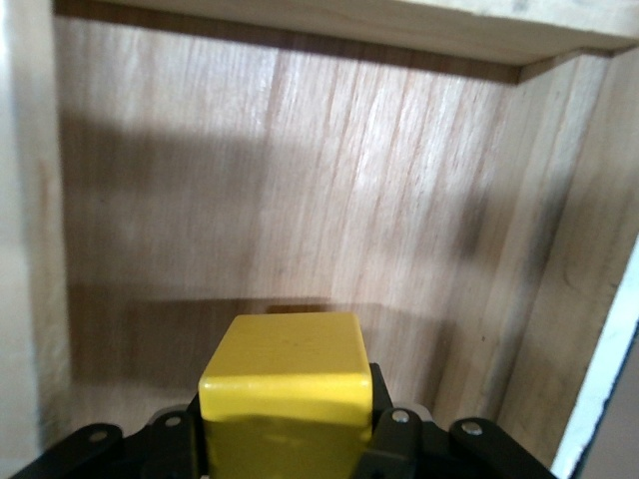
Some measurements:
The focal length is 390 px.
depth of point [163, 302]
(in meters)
About 0.172 m.
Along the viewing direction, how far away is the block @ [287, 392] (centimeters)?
About 10.8 cm.
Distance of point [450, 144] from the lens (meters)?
About 0.159 m.
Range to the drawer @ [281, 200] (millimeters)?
About 162 mm.
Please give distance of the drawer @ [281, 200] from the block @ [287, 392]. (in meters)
About 0.081 m.
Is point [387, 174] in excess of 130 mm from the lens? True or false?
True.
